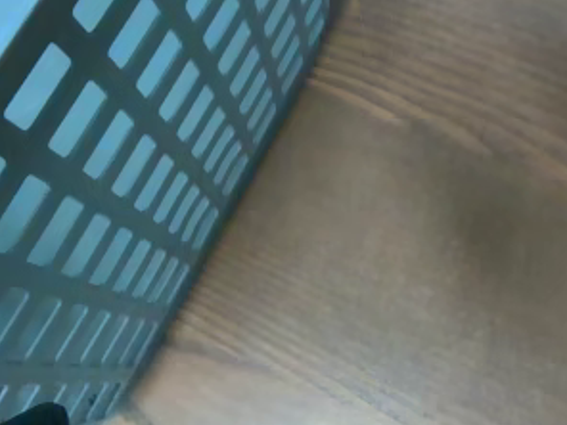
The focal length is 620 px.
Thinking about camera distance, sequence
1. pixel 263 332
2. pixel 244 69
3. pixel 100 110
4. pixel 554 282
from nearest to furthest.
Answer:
1. pixel 100 110
2. pixel 244 69
3. pixel 554 282
4. pixel 263 332

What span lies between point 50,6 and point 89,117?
5.7 cm

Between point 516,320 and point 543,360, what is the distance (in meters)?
0.028

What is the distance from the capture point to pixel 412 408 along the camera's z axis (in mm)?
362

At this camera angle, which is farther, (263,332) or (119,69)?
(263,332)

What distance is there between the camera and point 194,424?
0.390 meters

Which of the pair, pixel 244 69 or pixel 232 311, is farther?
pixel 232 311

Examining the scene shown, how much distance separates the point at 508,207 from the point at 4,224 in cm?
29.0

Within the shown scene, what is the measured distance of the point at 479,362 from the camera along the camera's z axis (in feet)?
1.183

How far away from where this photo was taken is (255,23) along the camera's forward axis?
0.304 meters

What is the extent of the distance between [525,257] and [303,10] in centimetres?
19.9

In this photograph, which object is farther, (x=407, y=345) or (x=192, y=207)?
(x=407, y=345)

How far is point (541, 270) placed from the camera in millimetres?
367

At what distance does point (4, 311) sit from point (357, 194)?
238 millimetres

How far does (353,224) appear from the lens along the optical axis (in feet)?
1.322

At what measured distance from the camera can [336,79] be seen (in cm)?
43.6

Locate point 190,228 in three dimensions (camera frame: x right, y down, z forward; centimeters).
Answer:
(-4.8, 0.9, 34.4)

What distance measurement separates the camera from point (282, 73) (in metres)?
0.371

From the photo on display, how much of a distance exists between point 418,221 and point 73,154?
236 millimetres

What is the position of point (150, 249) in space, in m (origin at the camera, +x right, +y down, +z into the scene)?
(-0.062, 0.018, 0.307)

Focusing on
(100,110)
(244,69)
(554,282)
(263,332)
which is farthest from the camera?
(263,332)

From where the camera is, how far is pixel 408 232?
393 mm

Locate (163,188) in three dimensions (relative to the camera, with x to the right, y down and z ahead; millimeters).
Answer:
(-53, -11, 291)
